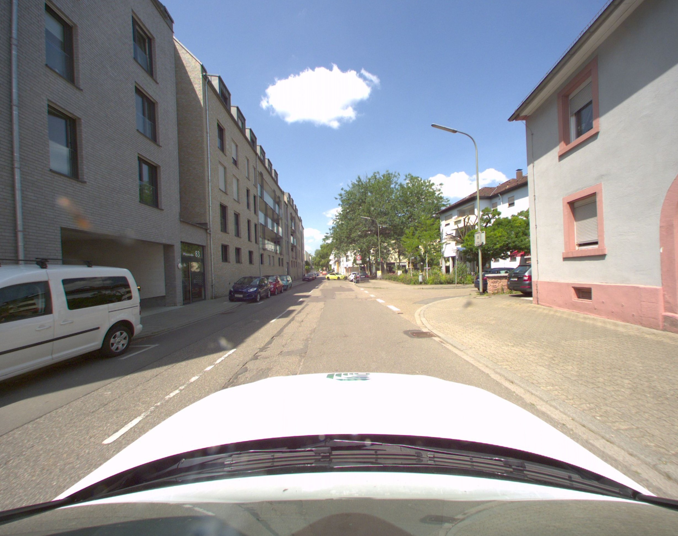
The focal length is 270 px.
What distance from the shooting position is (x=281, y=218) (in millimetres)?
41381

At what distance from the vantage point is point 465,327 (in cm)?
664

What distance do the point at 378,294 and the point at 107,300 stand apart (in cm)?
1432

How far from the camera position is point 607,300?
6.33 meters

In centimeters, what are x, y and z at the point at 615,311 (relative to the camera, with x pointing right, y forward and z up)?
(649, 612, -101)

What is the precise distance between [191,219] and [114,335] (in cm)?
1302

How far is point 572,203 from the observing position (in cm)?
760

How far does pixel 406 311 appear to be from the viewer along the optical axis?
9.59m

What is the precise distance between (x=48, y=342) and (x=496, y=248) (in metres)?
23.9

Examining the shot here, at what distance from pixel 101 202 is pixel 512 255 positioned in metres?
29.9

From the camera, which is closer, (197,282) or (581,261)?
(581,261)

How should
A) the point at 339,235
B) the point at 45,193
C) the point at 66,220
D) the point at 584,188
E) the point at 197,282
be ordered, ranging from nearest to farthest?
the point at 584,188, the point at 45,193, the point at 66,220, the point at 197,282, the point at 339,235

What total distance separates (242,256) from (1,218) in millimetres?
16401

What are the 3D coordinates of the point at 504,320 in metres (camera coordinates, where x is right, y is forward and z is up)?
(4.43, 7.01, -1.38)

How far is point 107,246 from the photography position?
13275 millimetres

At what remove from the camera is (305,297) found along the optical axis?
55.6 ft

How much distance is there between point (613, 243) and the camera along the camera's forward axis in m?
6.20

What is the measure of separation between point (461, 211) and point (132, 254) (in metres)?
36.4

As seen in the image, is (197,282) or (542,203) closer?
(542,203)

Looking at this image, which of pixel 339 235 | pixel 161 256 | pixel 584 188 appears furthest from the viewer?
pixel 339 235

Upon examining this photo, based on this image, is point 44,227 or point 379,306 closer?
point 44,227

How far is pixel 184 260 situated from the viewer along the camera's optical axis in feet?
48.1

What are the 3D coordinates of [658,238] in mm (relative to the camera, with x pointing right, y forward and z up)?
(6356, 5186, 578)
